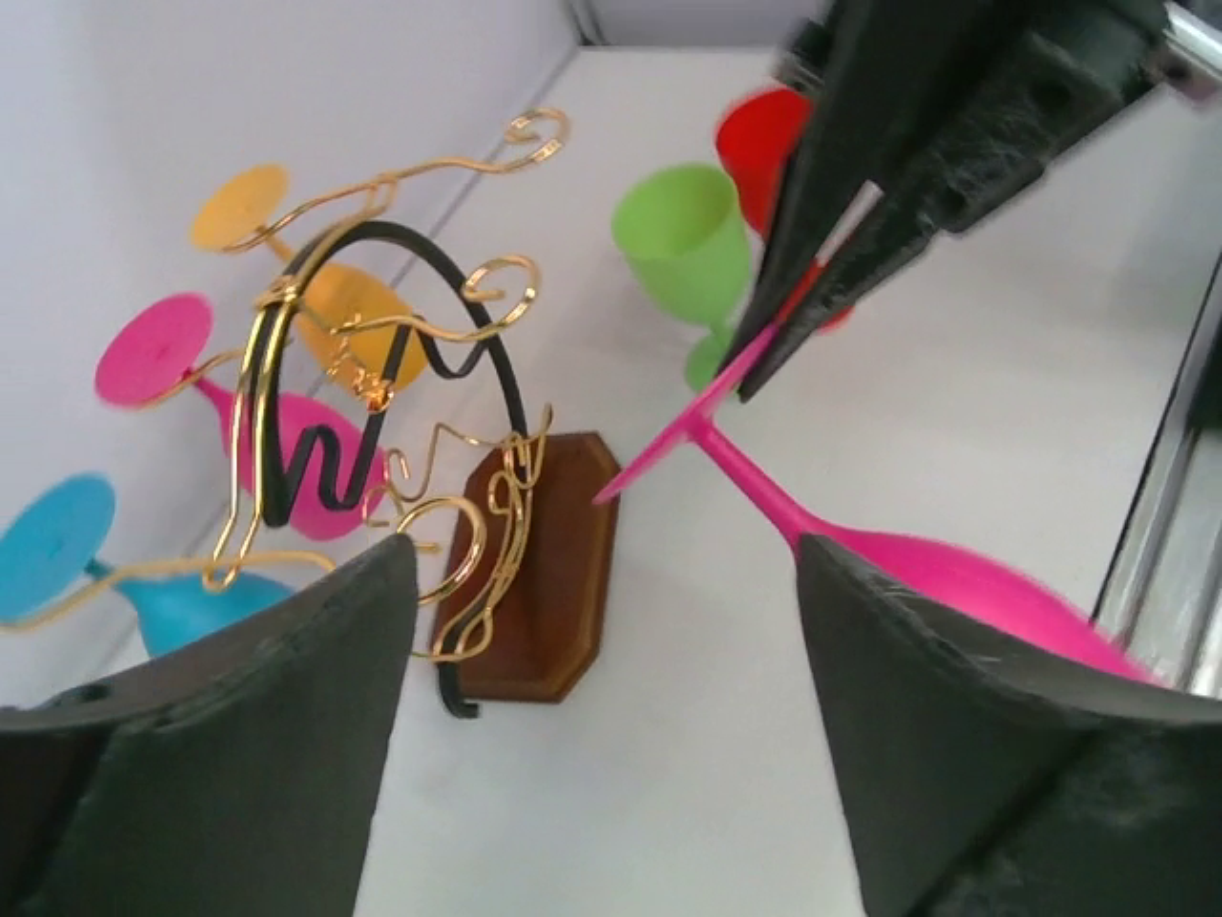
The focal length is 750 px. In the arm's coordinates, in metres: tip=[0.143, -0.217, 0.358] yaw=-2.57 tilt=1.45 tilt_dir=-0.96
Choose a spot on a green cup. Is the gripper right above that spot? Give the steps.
Green cup: at (676, 228)
Spot straight below the gripper: (818, 795)
Gap right in the picture ≈ -0.029 m
Gap up in the picture ≈ 0.345 m
Picture right, in the arm's axes = (cos(yaw), sin(yaw)) = (cos(-2.57), sin(-2.57)) = (-0.841, -0.541)
Picture up, in the arm's axes = (-sin(yaw), cos(yaw)) = (0.541, -0.841)
Move = gap right * picture right + gap up * picture up = -0.029 * (-0.841, -0.541) + 0.345 * (0.541, -0.841) = (0.211, -0.274) m
New position = tip + move = (0.143, -0.217) + (0.211, -0.274) = (0.354, -0.491) m
Distance to move = sqrt(0.211^2 + (-0.274)^2) = 0.346 m
Lined up (within 0.02 m)? 0.346 >= 0.02, so no
